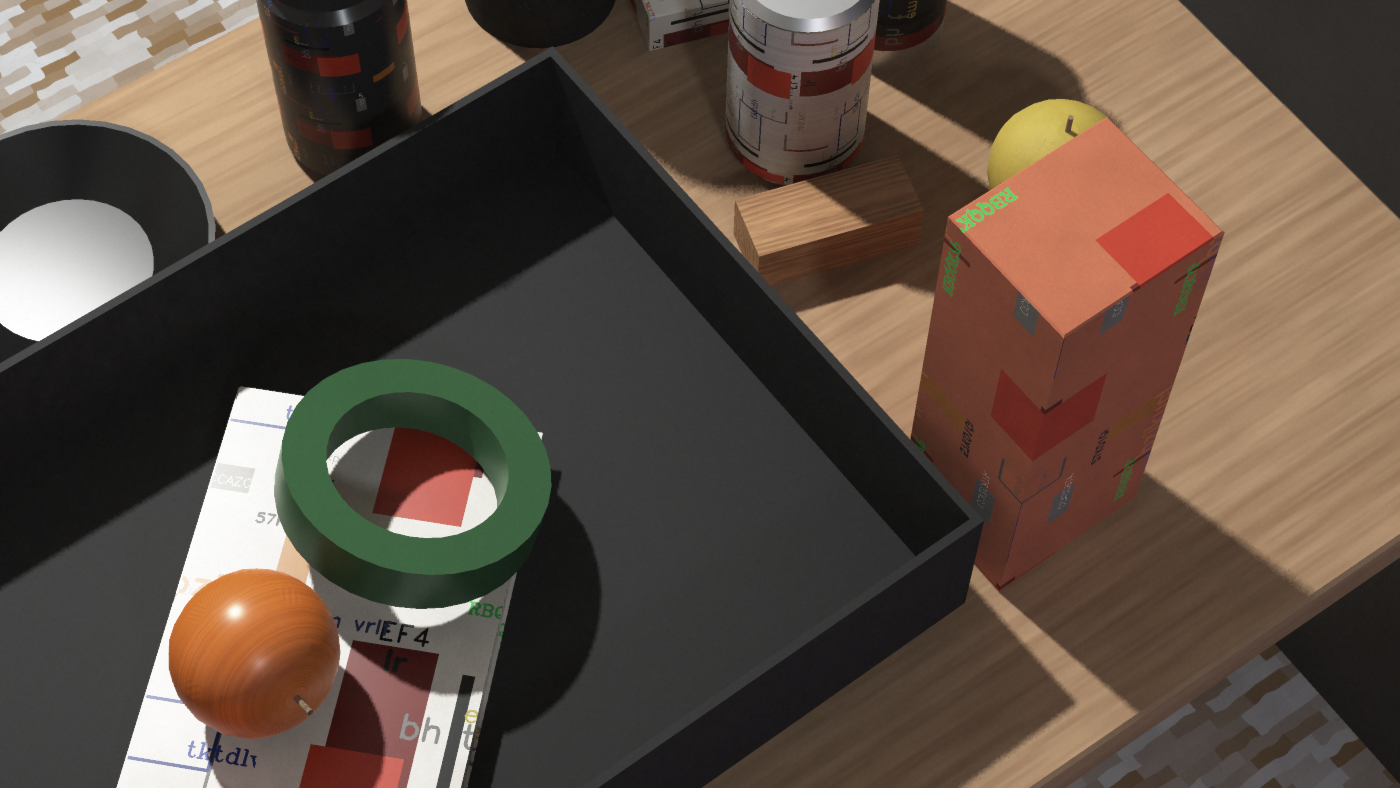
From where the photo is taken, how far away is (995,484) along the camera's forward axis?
1.031m

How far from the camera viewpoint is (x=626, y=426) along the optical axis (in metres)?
1.125

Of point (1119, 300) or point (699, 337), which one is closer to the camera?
point (1119, 300)

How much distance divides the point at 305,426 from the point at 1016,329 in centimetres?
30.1

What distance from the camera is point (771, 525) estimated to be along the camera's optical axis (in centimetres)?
110.1

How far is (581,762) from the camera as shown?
3.424 feet

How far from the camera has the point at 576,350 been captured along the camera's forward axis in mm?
1145

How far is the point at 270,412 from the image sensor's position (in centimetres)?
110.6

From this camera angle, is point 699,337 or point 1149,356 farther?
point 699,337

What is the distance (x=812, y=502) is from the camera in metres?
1.107

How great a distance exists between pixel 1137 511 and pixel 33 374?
0.477m

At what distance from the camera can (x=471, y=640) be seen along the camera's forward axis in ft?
3.450

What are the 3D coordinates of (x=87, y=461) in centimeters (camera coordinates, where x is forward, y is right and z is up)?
(111.2, -26.8, -3.0)

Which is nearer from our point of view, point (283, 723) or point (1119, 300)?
point (1119, 300)

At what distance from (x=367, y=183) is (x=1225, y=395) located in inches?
15.52

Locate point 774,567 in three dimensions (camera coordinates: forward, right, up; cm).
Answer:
(109.0, 3.2, -7.4)

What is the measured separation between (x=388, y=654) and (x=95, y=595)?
0.439 ft
